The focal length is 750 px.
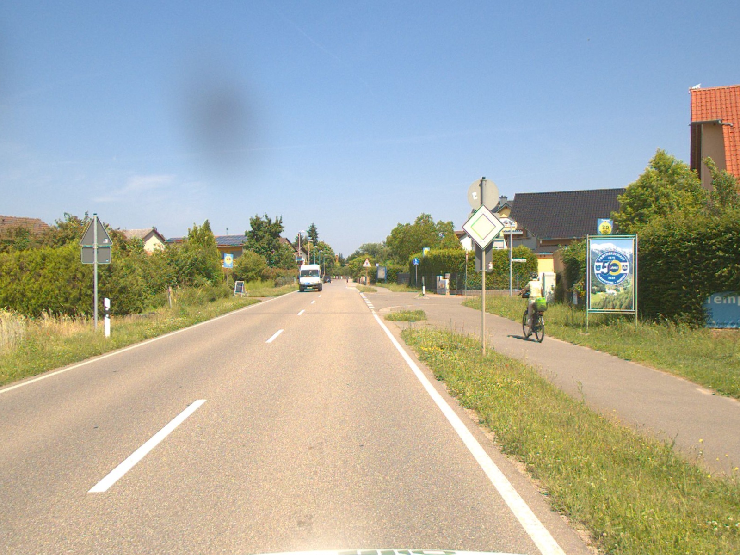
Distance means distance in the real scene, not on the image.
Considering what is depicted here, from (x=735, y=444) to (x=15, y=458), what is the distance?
24.8 feet

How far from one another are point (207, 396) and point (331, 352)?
5645 mm

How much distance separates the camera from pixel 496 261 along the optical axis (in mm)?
56842

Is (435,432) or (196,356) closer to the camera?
(435,432)

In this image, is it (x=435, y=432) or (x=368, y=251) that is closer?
(x=435, y=432)

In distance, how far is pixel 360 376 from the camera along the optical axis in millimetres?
11431

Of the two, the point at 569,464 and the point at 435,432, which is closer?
the point at 569,464

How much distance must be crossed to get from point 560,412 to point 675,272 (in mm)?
15126

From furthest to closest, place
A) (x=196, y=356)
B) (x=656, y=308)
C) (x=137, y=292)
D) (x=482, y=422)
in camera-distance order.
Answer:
(x=137, y=292), (x=656, y=308), (x=196, y=356), (x=482, y=422)

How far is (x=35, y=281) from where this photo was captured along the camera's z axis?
3054 centimetres

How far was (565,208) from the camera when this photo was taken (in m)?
64.2

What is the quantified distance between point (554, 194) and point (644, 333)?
47.1 m

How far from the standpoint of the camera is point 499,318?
27088mm

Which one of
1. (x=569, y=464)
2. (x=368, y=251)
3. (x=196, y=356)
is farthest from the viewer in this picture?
(x=368, y=251)

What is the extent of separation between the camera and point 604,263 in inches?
882

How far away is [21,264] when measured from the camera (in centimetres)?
3108

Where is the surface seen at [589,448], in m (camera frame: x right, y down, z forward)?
(1.95, 1.45, 6.67)

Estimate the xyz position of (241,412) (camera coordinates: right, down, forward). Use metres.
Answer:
(-1.46, 1.46, 8.47)

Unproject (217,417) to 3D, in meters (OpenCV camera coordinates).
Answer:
(-1.67, 1.46, 8.15)

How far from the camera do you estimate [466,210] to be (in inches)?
555

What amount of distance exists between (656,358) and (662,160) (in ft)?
42.8

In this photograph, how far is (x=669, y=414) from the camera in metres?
10.4

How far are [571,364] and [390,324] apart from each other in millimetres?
9234
